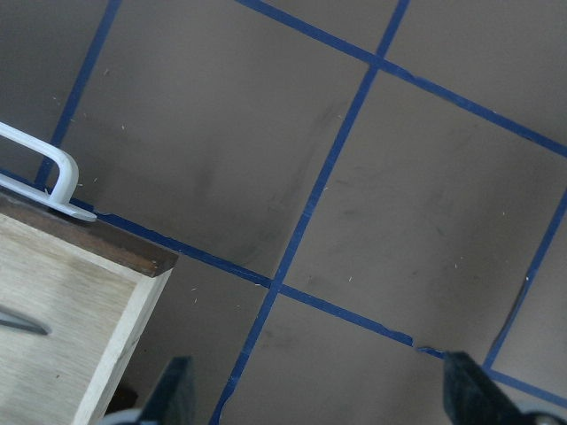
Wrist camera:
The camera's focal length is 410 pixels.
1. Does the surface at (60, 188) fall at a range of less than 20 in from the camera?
yes
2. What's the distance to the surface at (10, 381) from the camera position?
11.0 in
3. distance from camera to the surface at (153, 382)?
16.1 in
